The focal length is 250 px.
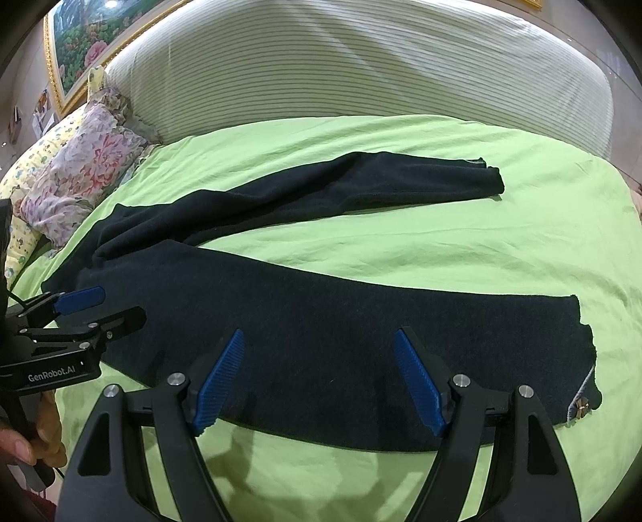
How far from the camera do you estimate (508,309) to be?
15.0cm

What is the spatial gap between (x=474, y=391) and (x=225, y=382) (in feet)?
0.315

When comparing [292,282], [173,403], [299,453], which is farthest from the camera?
[292,282]

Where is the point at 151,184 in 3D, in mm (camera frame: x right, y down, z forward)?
(-329, -156, 384)

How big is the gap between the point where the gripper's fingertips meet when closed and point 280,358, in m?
0.054

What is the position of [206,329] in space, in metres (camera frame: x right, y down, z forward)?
(-0.094, 0.053, 0.186)

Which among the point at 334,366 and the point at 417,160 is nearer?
the point at 334,366

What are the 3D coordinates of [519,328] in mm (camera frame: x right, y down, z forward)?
(152, 48, 139)

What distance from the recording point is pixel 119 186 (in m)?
0.415

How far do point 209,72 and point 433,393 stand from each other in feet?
1.949

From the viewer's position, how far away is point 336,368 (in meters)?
0.154

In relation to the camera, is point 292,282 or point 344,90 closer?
point 292,282

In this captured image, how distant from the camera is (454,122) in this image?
332 millimetres

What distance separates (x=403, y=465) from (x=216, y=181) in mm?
401

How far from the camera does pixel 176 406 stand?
60 millimetres

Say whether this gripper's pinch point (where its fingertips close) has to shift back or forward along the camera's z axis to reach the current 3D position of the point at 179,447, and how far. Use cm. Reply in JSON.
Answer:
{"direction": "back", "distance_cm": 8.3}

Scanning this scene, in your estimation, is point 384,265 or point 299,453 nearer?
point 299,453

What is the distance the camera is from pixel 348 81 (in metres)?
0.345

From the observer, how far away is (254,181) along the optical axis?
287mm

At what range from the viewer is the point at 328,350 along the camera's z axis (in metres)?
0.162

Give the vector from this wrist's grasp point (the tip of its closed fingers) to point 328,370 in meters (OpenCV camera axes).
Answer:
(0.005, 0.033, 0.025)

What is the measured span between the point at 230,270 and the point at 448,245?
0.654 ft

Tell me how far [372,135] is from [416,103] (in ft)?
0.413

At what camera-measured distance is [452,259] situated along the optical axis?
0.635ft

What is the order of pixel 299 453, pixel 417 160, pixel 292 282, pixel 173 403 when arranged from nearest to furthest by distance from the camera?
pixel 173 403, pixel 299 453, pixel 292 282, pixel 417 160

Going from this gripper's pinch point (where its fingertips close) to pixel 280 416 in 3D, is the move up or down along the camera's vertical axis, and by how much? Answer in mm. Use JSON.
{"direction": "down", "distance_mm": 63}
